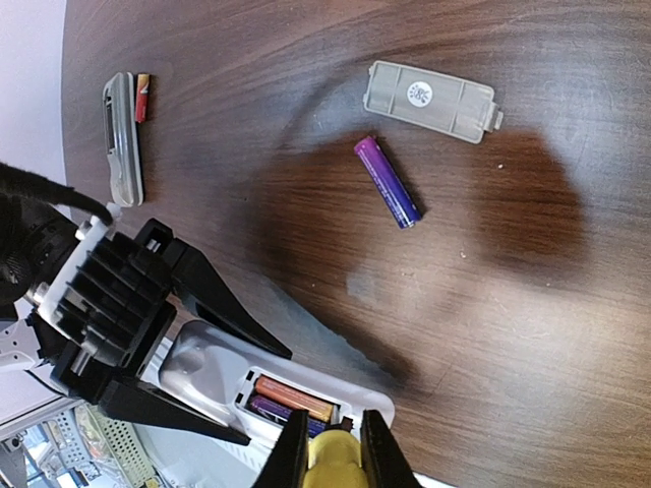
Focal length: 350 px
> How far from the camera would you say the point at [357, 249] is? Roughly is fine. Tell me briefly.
Around 175 millimetres.
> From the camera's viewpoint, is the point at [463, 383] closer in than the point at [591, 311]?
no
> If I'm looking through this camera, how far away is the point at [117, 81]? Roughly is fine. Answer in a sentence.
I'd say 256 millimetres.
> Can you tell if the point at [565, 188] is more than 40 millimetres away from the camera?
yes
